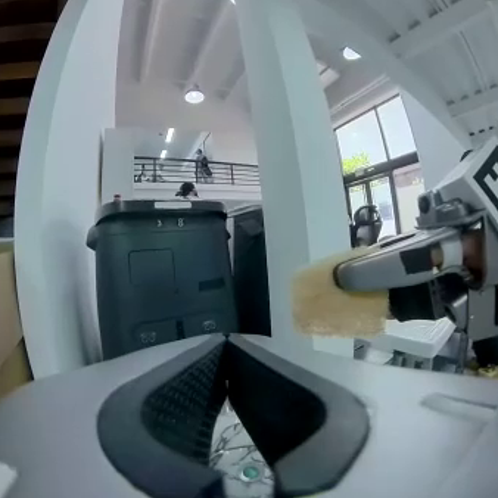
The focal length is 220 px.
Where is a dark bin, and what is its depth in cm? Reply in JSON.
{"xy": [176, 276], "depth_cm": 78.8}
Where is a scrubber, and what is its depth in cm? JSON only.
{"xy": [323, 298], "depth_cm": 18.2}
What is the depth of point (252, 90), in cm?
88.7
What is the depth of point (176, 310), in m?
0.773
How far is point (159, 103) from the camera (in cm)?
532.6
